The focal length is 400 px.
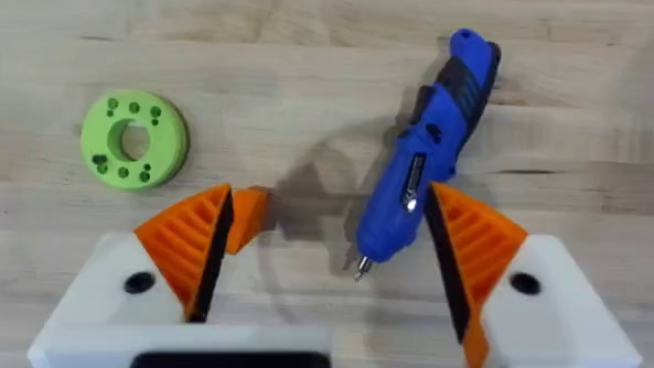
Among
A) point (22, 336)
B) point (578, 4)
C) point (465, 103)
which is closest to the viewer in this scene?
point (465, 103)

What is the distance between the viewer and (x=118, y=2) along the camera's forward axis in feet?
1.185

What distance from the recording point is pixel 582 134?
355 mm

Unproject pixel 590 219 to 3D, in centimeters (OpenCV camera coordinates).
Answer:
(23.2, 3.2, 35.8)

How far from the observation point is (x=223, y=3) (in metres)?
0.358

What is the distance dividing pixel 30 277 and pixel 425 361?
375mm

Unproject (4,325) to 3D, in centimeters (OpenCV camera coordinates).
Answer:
(-30.5, 13.4, 38.0)

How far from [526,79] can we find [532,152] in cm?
6.4

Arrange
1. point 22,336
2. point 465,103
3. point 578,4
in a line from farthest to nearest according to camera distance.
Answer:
point 22,336 > point 578,4 > point 465,103

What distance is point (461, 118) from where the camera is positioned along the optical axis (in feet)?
1.054

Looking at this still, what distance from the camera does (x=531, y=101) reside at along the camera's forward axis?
355 mm

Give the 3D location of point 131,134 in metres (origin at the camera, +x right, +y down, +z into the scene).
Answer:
(-0.179, -0.045, 0.367)

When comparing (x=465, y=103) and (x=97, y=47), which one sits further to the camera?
(x=97, y=47)

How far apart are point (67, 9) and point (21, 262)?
24.0cm

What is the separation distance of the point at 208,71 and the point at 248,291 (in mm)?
204

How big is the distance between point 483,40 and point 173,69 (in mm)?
267

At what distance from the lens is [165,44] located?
1.187 feet

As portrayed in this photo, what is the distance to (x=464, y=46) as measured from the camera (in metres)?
0.323

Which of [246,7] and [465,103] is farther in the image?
[246,7]

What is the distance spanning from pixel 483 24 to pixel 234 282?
32.1 centimetres

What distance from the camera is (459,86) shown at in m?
0.321

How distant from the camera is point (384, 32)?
355mm

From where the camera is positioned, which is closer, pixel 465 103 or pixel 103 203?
pixel 465 103
